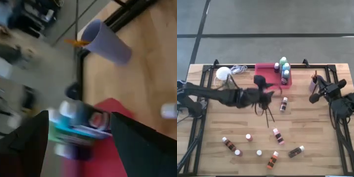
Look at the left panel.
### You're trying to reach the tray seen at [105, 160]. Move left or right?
Right

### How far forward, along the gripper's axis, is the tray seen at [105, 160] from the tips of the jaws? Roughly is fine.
Roughly 0.21 m

